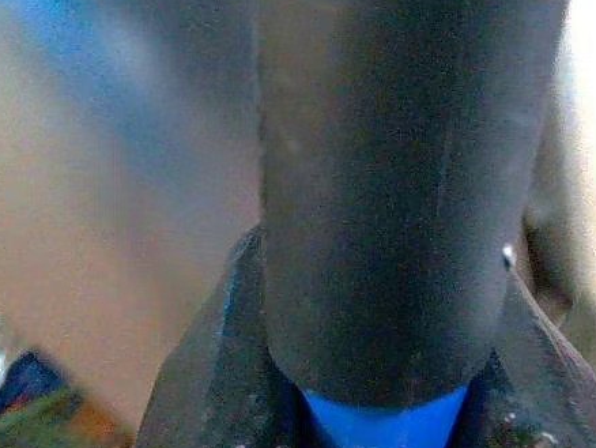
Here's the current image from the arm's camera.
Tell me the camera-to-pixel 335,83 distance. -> Around 5.6 centimeters.
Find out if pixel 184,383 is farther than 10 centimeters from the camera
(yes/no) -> no
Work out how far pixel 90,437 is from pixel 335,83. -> 108.3 centimeters or so.
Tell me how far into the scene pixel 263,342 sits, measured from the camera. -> Roughly 6.5 centimeters from the viewpoint.
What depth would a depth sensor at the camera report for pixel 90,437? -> 99.6 centimeters or so.
